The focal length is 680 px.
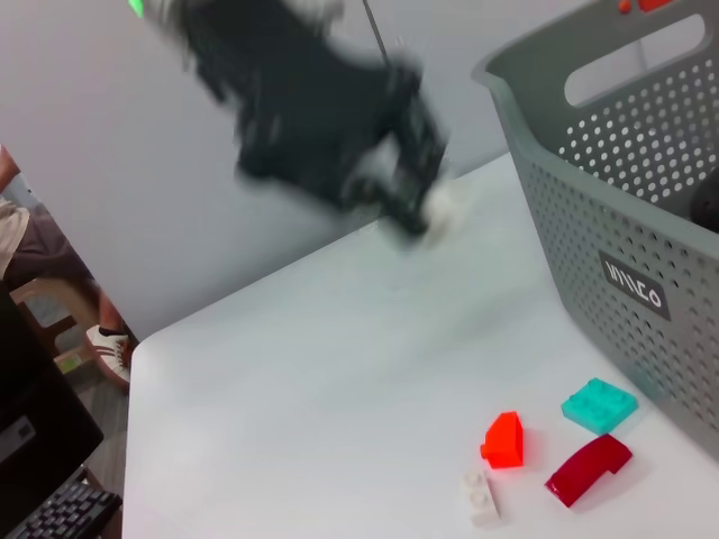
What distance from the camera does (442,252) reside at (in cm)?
64.6

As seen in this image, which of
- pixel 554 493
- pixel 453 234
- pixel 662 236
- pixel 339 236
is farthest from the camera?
pixel 339 236

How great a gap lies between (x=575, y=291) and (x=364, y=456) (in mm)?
175

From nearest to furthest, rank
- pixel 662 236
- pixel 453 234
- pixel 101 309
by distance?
pixel 662 236
pixel 453 234
pixel 101 309

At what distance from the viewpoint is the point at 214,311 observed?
2.397 ft

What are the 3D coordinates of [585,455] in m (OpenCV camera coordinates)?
(0.120, 0.099, 0.374)

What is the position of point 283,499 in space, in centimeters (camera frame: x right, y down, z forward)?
(-5.5, 15.0, 45.3)

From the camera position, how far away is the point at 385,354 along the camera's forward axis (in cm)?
54.3

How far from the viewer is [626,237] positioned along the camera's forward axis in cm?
31.9

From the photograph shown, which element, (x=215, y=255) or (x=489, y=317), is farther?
(x=215, y=255)

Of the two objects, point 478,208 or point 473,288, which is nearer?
point 473,288

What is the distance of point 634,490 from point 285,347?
0.333m

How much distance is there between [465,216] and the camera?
68.9 centimetres

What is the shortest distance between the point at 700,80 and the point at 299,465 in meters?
0.390

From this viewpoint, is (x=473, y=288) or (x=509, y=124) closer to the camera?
(x=509, y=124)

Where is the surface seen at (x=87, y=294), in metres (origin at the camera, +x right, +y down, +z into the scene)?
(-0.880, 0.067, 2.160)

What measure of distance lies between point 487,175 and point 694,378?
1.496 feet

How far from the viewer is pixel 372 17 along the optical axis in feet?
2.236

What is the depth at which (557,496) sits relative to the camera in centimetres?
36.5

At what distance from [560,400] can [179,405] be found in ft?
1.095

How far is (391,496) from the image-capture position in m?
0.418

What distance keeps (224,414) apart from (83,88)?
339 millimetres

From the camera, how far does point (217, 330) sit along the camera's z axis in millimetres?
689
